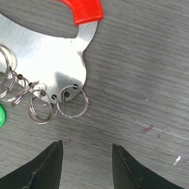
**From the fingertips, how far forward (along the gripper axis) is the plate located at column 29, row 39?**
approximately 6.3 cm

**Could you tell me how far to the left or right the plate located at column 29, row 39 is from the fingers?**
4.0 cm left

